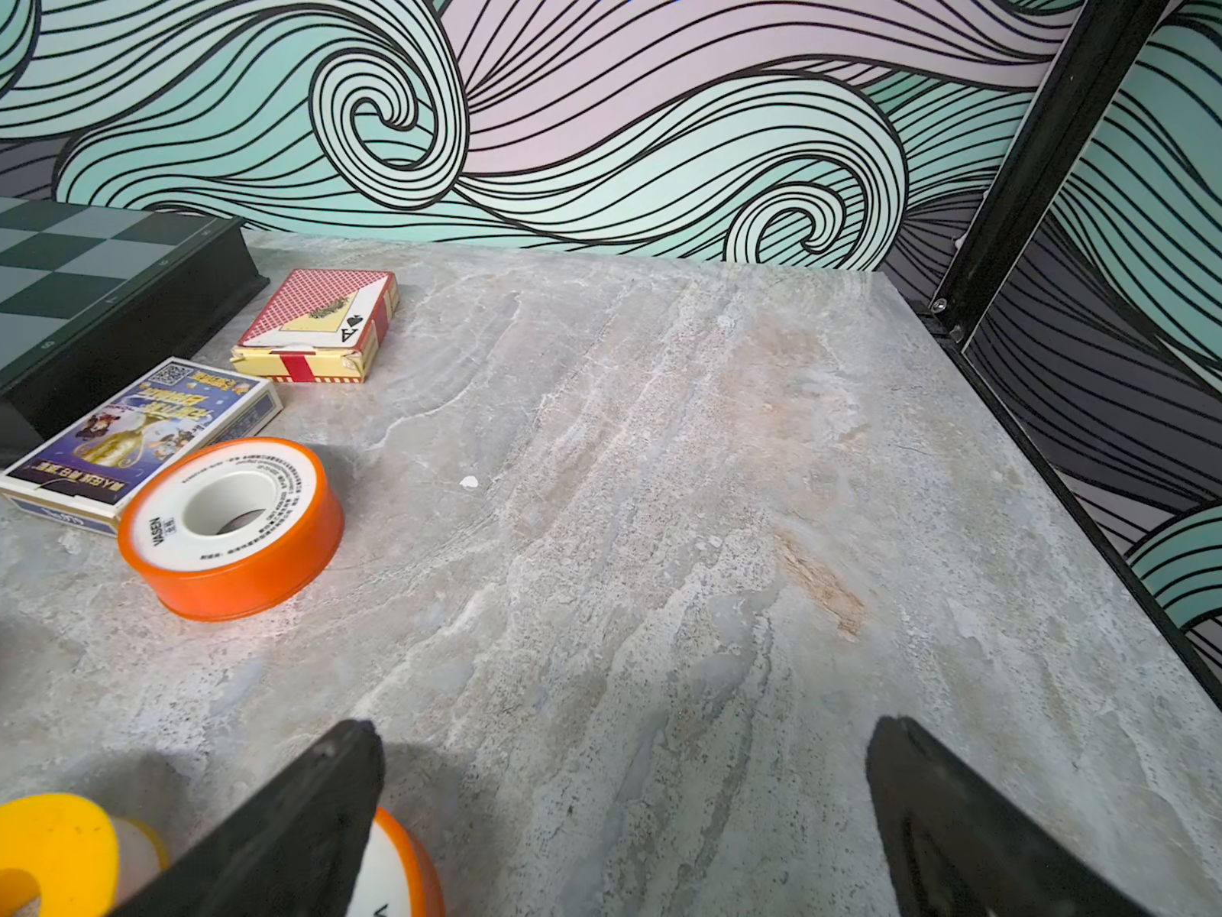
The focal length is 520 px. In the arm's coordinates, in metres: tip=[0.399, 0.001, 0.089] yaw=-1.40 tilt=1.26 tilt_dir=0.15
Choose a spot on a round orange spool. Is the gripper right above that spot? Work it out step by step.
Round orange spool: at (264, 491)
Going straight down, the gripper lands at: (597, 852)
Error right in the picture ≈ -0.145 m
Error up in the picture ≈ 0.111 m
Picture right, in the arm's axes = (cos(yaw), sin(yaw)) = (cos(-1.40), sin(-1.40)) = (0.170, -0.985)
Picture up, in the arm's axes = (-sin(yaw), cos(yaw)) = (0.985, 0.170)
Move = error right × picture right + error up × picture up = -0.145 × (0.170, -0.985) + 0.111 × (0.985, 0.170) = (0.085, 0.162) m
New position = tip + move = (0.399, 0.001) + (0.085, 0.162) = (0.484, 0.163) m
Length of the move = √(0.085² + 0.162²) = 0.183 m
Lined up (within 0.02 m)? 0.183 ≥ 0.02, so no
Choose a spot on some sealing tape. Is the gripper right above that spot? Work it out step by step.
Sealing tape: at (46, 848)
Going straight down, the gripper lands at: (597, 852)
Error right in the picture ≈ -0.142 m
Error up in the picture ≈ -0.005 m
Picture right, in the arm's axes = (cos(yaw), sin(yaw)) = (cos(-1.40), sin(-1.40)) = (0.170, -0.985)
Picture up, in the arm's axes = (-sin(yaw), cos(yaw)) = (0.985, 0.170)
Move = error right × picture right + error up × picture up = -0.142 × (0.170, -0.985) + (-0.005) × (0.985, 0.170) = (-0.029, 0.139) m
New position = tip + move = (0.399, 0.001) + (-0.029, 0.139) = (0.370, 0.140) m
Length of the move = √((-0.029)² + 0.139²) = 0.142 m
Lined up (within 0.02 m)? 0.142 ≥ 0.02, so no
